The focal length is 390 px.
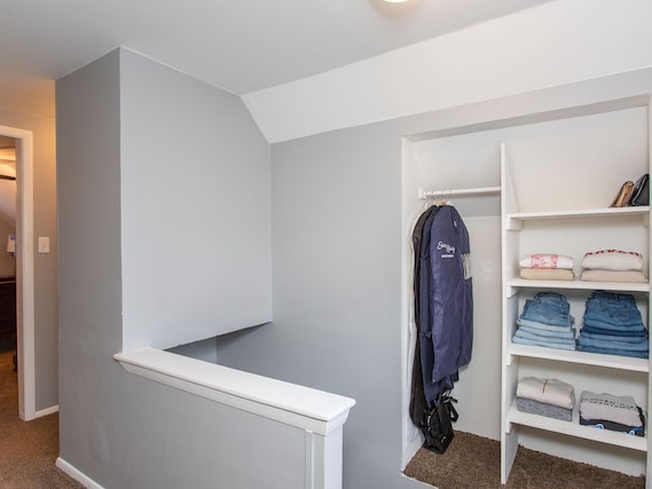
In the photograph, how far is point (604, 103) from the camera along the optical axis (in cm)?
166

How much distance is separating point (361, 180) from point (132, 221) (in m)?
1.21

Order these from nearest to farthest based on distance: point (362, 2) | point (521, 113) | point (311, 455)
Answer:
point (311, 455), point (362, 2), point (521, 113)

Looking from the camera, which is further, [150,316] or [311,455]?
[150,316]

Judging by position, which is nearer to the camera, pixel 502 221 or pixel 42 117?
pixel 502 221

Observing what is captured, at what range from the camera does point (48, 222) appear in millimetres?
2736

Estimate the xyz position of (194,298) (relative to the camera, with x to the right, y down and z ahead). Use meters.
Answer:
(-0.72, 0.29, 2.12)

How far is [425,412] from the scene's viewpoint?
217 cm

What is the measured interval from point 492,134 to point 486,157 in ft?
0.44

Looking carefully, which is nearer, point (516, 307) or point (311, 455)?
point (311, 455)

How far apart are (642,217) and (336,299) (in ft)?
5.17

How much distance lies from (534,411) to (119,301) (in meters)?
2.04

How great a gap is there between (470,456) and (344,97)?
2073 mm

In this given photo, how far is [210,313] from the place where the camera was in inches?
87.3

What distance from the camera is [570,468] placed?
80.9 inches

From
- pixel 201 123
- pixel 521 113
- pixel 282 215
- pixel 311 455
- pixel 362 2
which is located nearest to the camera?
pixel 311 455

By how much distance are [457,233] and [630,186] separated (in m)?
0.76

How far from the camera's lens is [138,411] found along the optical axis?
67.3 inches

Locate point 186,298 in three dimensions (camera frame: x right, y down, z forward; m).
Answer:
(-0.75, 0.29, 2.07)

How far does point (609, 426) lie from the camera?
1.78 metres

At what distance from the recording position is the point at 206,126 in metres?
2.18

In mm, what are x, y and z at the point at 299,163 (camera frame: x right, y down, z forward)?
(-168, -514, 2480)

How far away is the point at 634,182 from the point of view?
6.10 ft
